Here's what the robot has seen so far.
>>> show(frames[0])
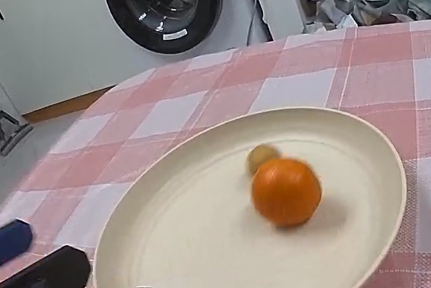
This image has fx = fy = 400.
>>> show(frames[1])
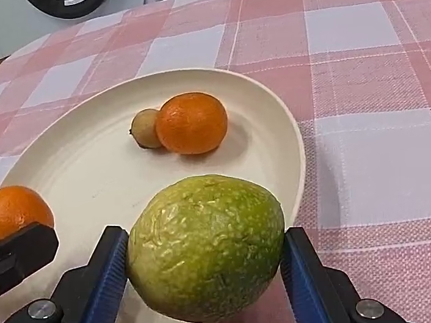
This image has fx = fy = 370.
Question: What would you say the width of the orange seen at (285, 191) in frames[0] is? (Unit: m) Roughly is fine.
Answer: The physical width of the orange seen at (285, 191) in frames[0] comes out to 0.04m.

